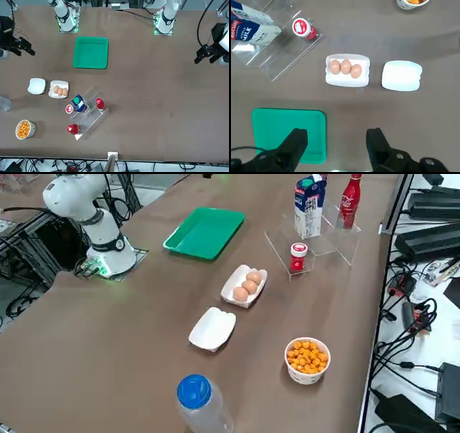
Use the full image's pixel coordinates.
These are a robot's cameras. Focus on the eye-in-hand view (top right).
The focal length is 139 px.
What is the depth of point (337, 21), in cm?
53.3
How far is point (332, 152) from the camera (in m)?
0.65
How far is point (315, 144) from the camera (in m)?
0.64
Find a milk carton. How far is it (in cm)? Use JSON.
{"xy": [251, 29], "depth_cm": 35.3}
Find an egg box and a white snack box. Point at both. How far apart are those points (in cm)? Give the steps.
Egg box: pixel (347, 70), depth ≈ 54.1 cm
White snack box: pixel (401, 75), depth ≈ 53.9 cm
Difference across the image ≈ 21.2 cm
Depth difference = 54.1 - 53.9 = 0.2 cm
Distance = √(difference across the image² + depth difference²) = √(21.2² + 0.2²) = 21.2 cm
